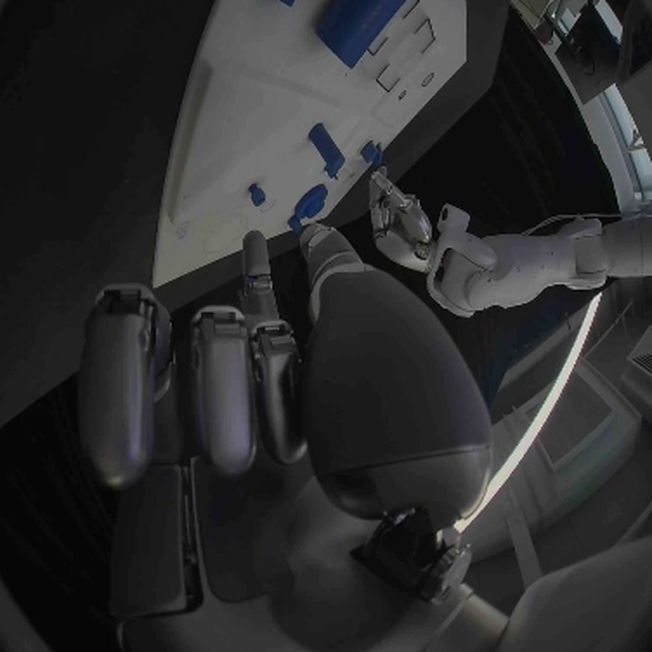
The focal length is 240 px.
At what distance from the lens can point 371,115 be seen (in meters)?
0.25

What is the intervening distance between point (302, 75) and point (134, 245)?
0.620 feet

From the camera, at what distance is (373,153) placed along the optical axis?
1.035 ft

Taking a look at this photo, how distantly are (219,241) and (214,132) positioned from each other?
6.82 inches

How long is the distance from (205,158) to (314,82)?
4.07 inches

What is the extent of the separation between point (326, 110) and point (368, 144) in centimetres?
16.8

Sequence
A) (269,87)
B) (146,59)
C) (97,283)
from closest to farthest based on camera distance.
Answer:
(146,59) → (269,87) → (97,283)

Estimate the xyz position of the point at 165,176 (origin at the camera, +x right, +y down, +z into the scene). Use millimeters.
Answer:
(-120, -88, 135)

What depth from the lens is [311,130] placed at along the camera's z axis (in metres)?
0.19

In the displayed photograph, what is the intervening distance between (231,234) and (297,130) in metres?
0.15

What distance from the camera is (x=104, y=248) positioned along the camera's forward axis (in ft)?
0.45

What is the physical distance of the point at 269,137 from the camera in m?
0.16

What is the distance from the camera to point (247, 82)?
103mm

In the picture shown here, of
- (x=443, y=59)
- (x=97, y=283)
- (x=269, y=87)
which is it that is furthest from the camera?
(x=443, y=59)

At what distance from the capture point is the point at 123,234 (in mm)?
146

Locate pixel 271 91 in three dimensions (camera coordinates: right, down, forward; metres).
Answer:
(-0.035, -0.124, 0.120)

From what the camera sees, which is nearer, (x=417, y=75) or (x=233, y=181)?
(x=233, y=181)

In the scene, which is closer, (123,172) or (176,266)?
(123,172)

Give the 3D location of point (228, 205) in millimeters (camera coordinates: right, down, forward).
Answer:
(-92, -90, 196)

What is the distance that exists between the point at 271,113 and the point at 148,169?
0.10m

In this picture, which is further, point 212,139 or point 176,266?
point 176,266

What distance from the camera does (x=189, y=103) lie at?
0.320ft

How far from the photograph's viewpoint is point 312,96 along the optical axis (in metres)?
0.15
